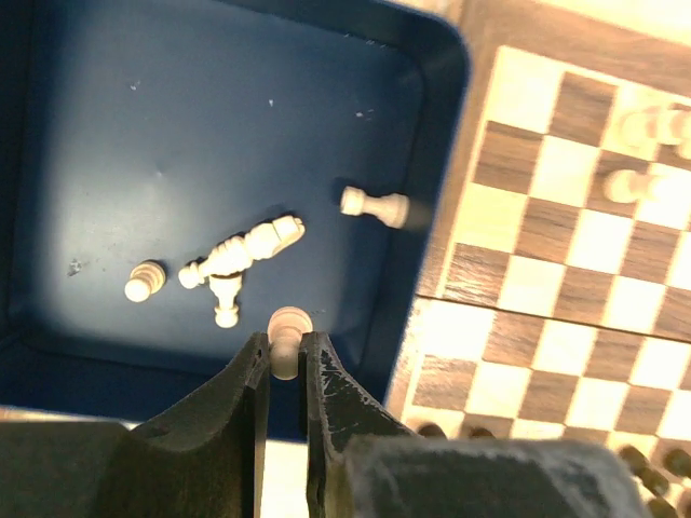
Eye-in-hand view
Pixel 387,57 is at a depth of 22.8 centimetres.
The Euclidean distance from pixel 387,57 to pixel 186,318 measures 16.6 centimetres.
Judging by eye, pixel 198,29 is 21.1 centimetres from the camera.
